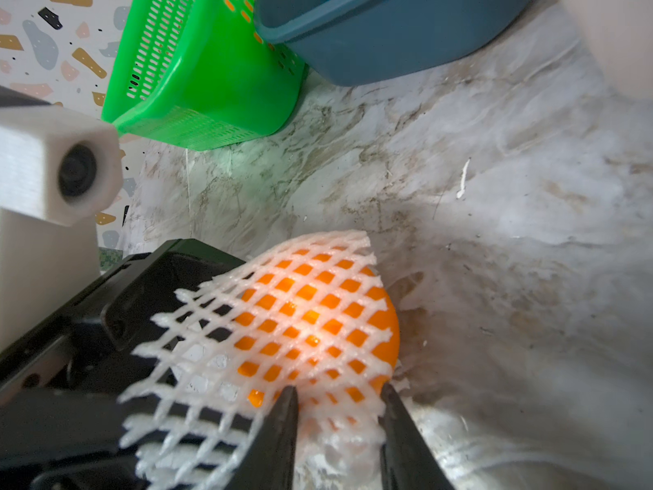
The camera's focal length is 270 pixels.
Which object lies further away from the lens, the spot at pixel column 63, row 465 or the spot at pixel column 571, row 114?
The spot at pixel column 571, row 114
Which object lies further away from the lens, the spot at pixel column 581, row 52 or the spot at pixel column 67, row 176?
The spot at pixel column 581, row 52
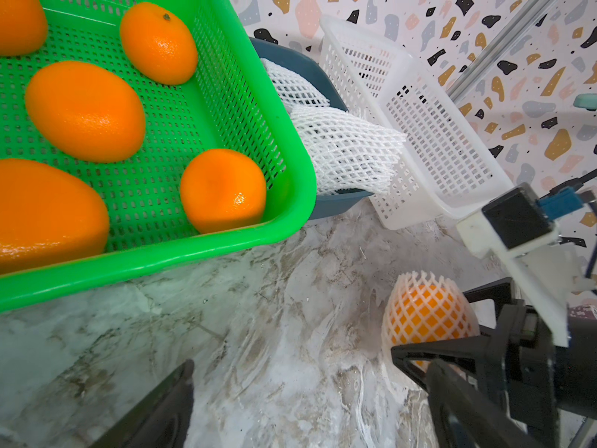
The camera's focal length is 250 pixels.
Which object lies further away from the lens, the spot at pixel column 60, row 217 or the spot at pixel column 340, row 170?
The spot at pixel column 340, row 170
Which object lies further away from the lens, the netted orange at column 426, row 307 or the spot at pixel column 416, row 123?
The spot at pixel column 416, row 123
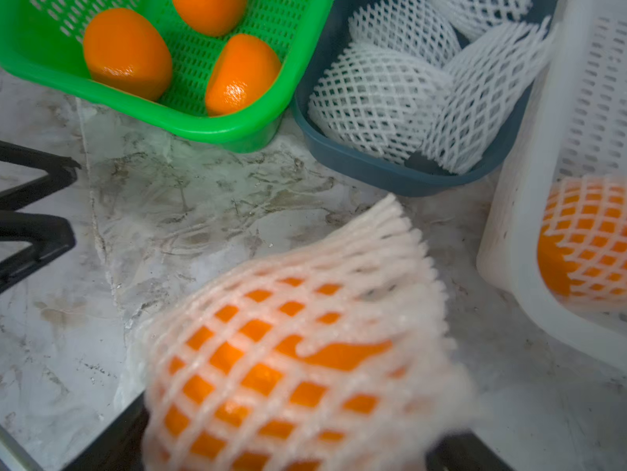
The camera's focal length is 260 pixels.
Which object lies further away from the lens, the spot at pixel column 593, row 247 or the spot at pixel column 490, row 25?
The spot at pixel column 490, row 25
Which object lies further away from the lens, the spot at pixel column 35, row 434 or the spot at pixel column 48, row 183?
The spot at pixel column 35, row 434
